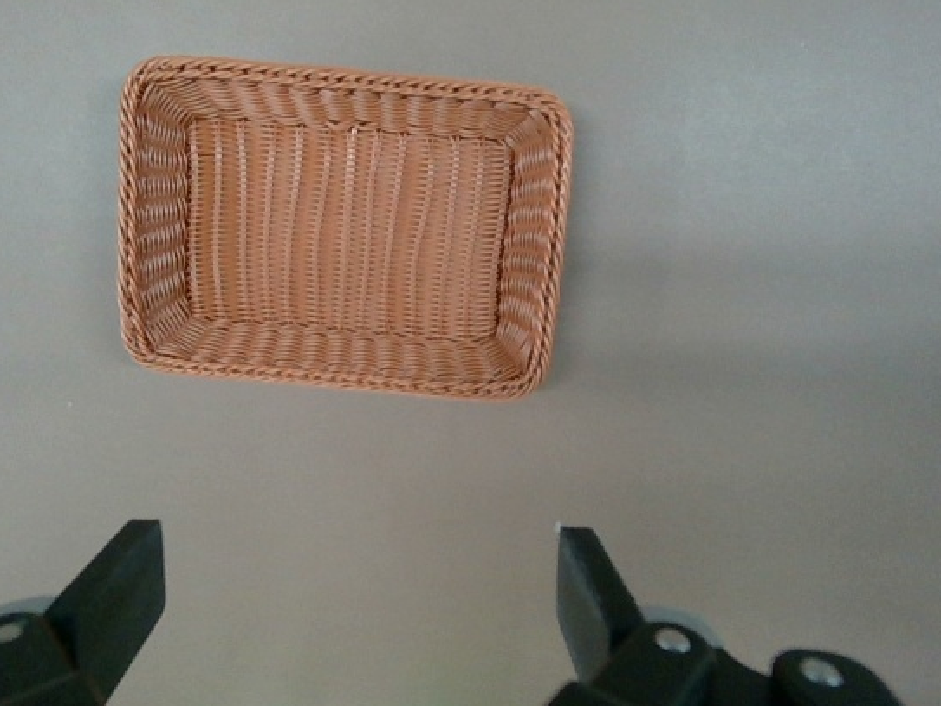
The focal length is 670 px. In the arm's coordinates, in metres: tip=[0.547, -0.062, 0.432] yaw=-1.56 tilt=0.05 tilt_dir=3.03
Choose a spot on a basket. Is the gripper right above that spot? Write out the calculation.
Basket: pixel (335, 228)
Where the gripper would land: (395, 314)
Offset right in the image ~ -0.049 m
Offset up in the image ~ 0.077 m
Image right, in the arm's axes = (cos(yaw), sin(yaw)) = (cos(-1.56), sin(-1.56)) = (0.011, -1.000)
Image up, in the arm's axes = (-sin(yaw), cos(yaw)) = (1.000, 0.011)
Move = offset right * image right + offset up * image up = -0.049 * (0.011, -1.000) + 0.077 * (1.000, 0.011) = (0.076, 0.050) m
Target = tip + move = (0.547, -0.062) + (0.076, 0.050) = (0.623, -0.012) m
Distance to move = sqrt(0.076**2 + 0.050**2) = 0.091 m
Lined up (within 0.02 m)? 0.091 >= 0.02, so no
